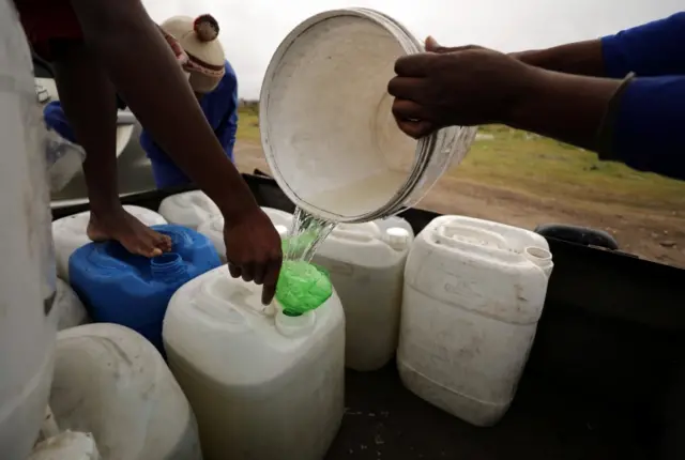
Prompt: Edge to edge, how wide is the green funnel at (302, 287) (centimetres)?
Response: About 9.6 cm

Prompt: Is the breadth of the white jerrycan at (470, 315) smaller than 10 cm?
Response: Nope

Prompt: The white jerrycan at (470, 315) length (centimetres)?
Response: About 40.0 cm

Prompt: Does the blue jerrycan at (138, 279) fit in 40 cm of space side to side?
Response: Yep

